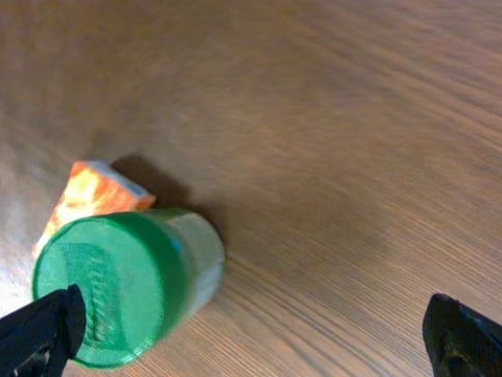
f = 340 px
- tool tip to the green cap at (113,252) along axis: 4.6 centimetres.
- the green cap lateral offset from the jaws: Left: 5.6 centimetres.
